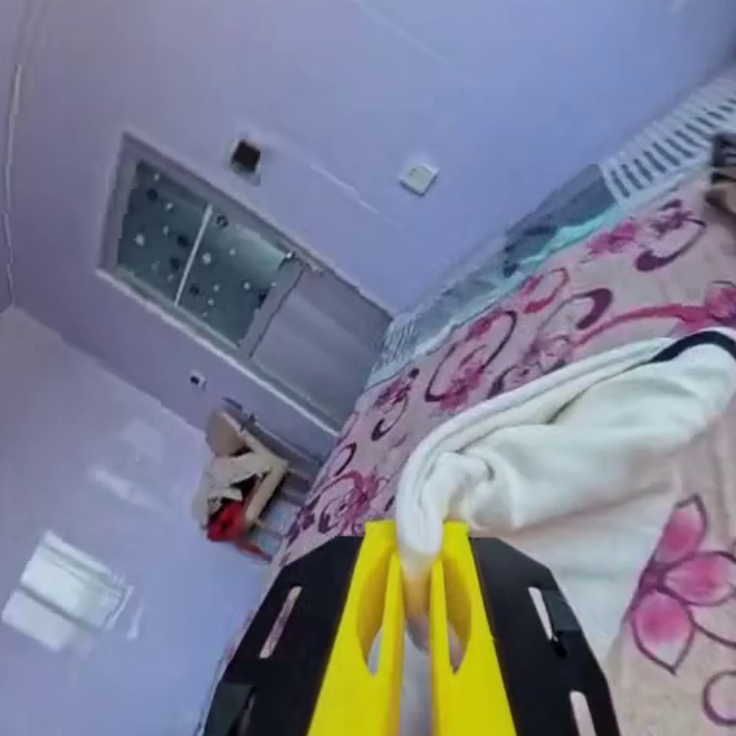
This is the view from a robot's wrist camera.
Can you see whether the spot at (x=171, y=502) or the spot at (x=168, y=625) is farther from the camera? spot at (x=171, y=502)
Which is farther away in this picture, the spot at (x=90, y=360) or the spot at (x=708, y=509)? spot at (x=90, y=360)
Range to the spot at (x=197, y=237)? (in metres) 1.74
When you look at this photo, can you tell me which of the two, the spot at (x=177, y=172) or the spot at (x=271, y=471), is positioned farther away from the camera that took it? spot at (x=271, y=471)
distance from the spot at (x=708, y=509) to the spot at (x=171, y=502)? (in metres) 2.55
